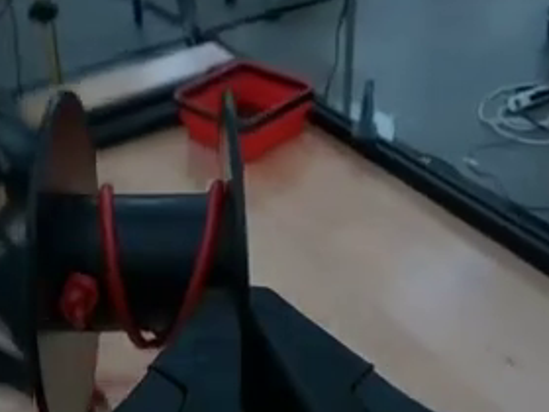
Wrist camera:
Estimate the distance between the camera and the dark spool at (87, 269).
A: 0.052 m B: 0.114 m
B

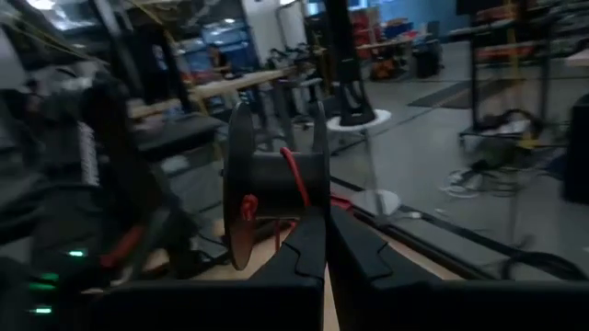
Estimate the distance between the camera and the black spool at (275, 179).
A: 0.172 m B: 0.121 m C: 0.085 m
B

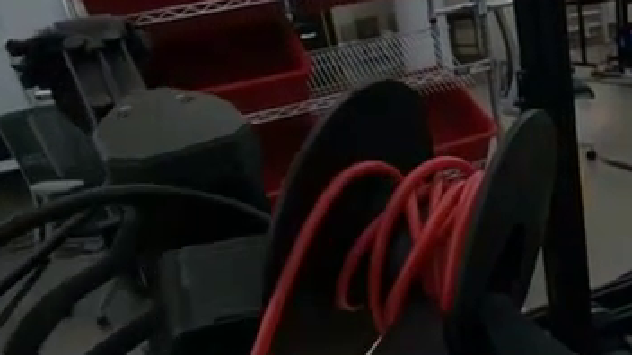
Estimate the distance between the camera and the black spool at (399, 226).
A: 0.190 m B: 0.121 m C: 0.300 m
B

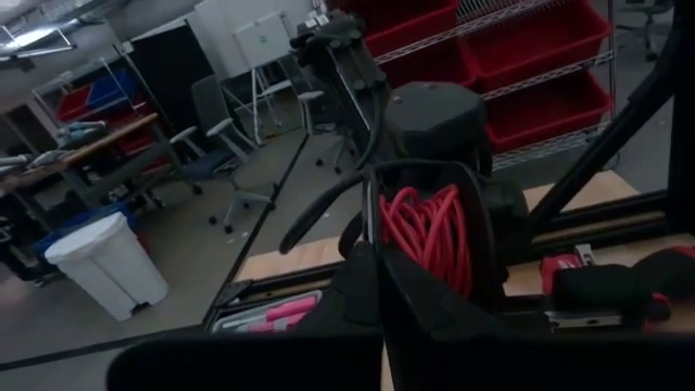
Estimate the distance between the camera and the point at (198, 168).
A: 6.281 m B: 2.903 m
B

